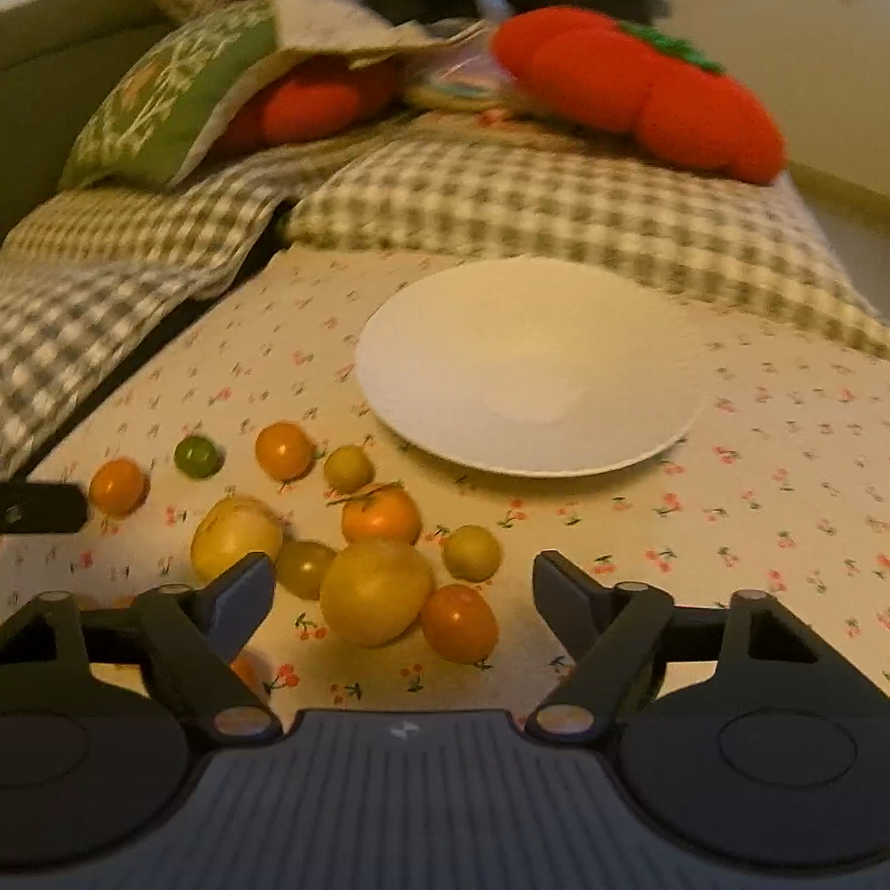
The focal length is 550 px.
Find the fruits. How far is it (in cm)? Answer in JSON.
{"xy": [374, 588], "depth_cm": 21.6}
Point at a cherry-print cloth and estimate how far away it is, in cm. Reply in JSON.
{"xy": [774, 523], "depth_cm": 25.6}
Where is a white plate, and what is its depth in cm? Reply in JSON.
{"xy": [523, 369], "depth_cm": 35.2}
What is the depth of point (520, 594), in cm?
24.8
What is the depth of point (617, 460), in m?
0.25
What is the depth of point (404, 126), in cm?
56.6
